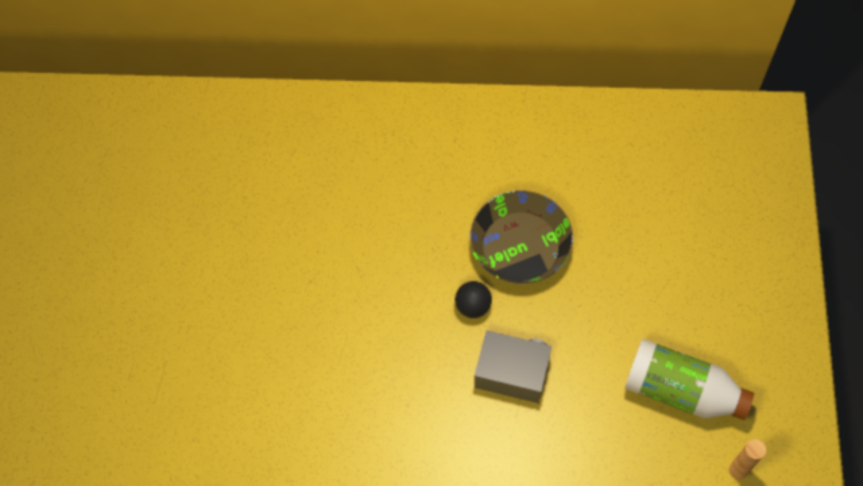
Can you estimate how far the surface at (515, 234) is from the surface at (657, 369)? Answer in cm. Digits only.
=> 22.4
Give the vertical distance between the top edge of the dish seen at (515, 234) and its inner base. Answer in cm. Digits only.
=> 2.6
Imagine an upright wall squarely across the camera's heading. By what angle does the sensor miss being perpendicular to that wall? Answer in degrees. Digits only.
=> 25
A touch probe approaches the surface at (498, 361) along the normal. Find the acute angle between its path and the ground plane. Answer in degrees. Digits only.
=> 90
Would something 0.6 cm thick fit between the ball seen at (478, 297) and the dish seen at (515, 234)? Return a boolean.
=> true
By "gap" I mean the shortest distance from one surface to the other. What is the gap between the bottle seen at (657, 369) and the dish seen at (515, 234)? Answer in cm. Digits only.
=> 11.3
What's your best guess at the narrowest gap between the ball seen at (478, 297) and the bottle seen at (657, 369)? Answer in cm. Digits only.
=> 15.8
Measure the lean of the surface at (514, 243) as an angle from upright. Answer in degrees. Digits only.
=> 90
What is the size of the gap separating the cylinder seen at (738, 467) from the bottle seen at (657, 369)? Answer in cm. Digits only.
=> 3.5
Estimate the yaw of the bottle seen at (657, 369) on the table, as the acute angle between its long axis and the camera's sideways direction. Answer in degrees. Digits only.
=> 23
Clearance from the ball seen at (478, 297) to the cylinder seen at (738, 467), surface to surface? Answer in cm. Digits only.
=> 28.7
